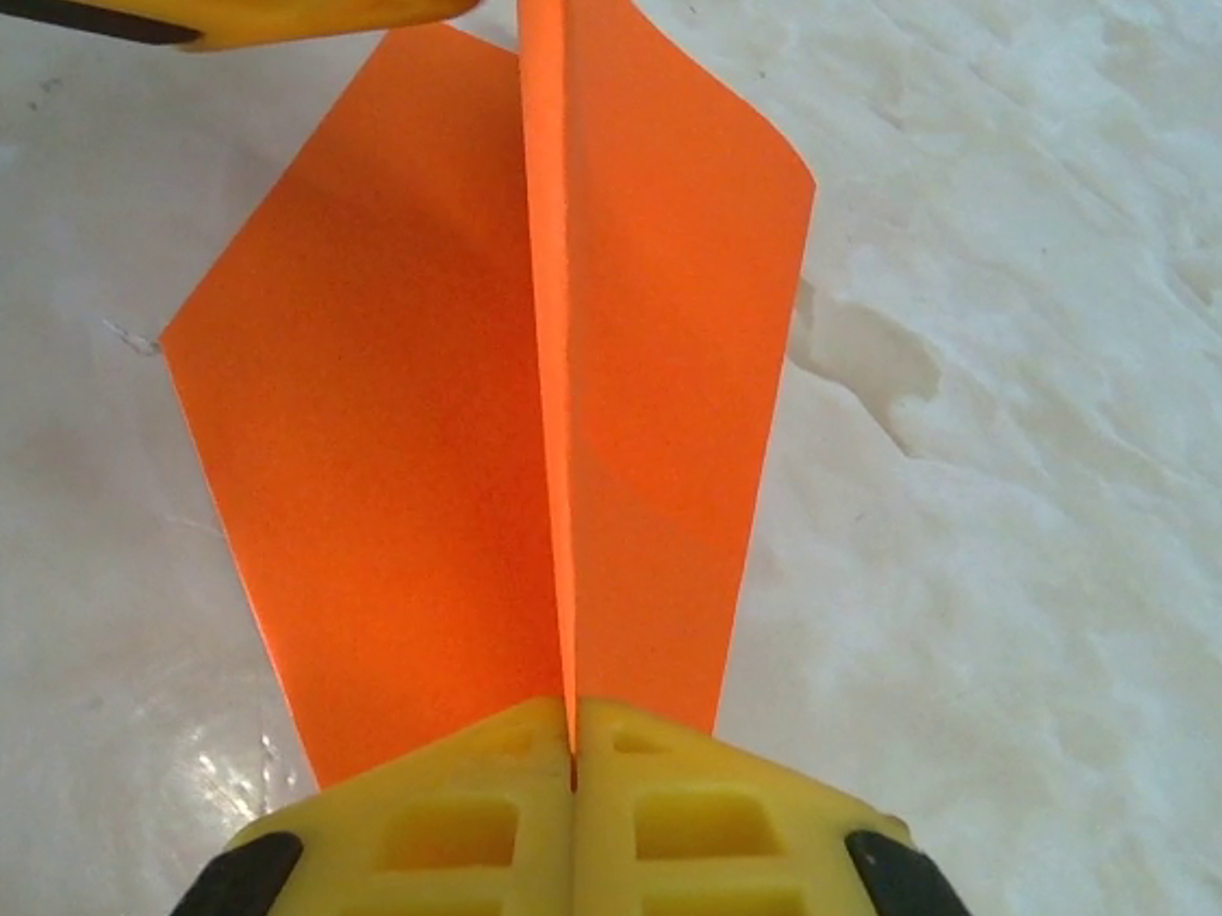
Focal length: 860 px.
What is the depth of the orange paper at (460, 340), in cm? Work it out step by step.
Physical span ≈ 10.2 cm
Edge pixels: (196, 291), (774, 399)
Apparent span = sqrt((774 - 196)^2 + (399 - 291)^2) = 588 px
Depth = focal length * physical span / apparent span = 860 * 10.2 / 588 = 14.9 cm
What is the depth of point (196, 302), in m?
0.14
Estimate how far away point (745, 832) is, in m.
0.07
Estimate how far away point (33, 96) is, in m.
0.15
